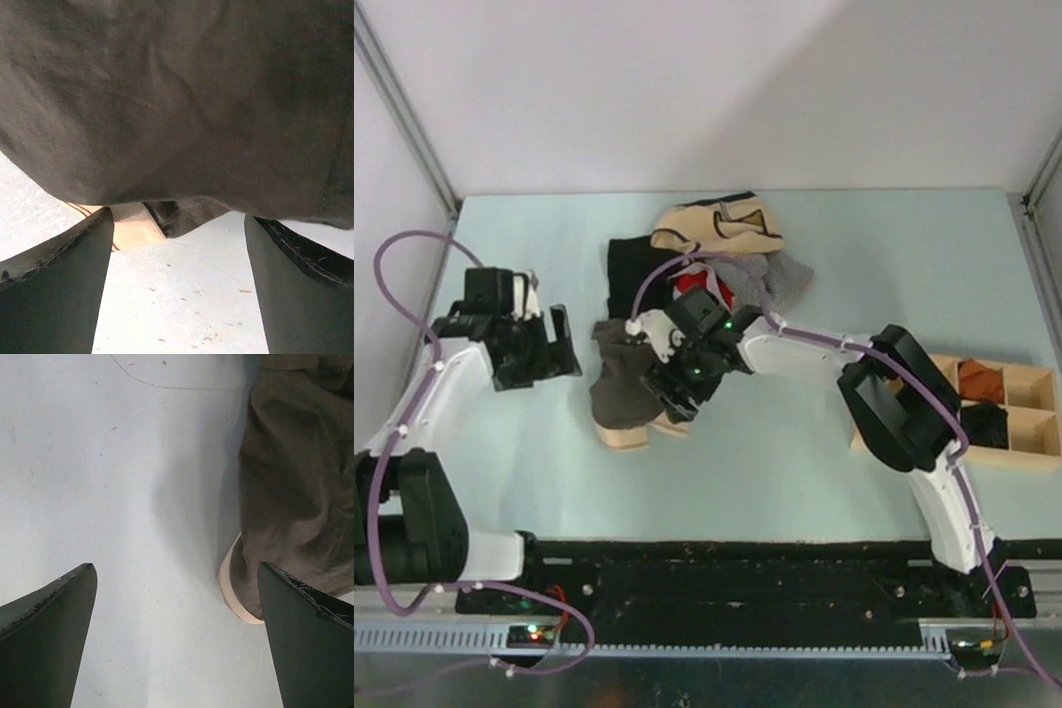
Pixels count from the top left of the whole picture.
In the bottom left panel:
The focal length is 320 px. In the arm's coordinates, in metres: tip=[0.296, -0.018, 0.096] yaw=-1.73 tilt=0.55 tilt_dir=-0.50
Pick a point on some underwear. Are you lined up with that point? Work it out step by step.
Underwear: at (336, 464)
Where the gripper would land: (152, 516)
Error right in the picture ~ 0.115 m
Error up in the picture ~ 0.038 m
Picture right, in the arm's axes = (cos(yaw), sin(yaw)) = (cos(-1.73), sin(-1.73)) = (-0.159, -0.987)
Picture up, in the arm's axes = (-sin(yaw), cos(yaw)) = (0.987, -0.159)
Move = error right * picture right + error up * picture up = 0.115 * (-0.159, -0.987) + 0.038 * (0.987, -0.159) = (0.019, -0.120) m
Target = tip + move = (0.296, -0.018) + (0.019, -0.120) = (0.315, -0.138) m
Distance to move = sqrt(0.019**2 + (-0.120)**2) = 0.121 m
Lined up (within 0.02 m)? 0.121 >= 0.02, so no
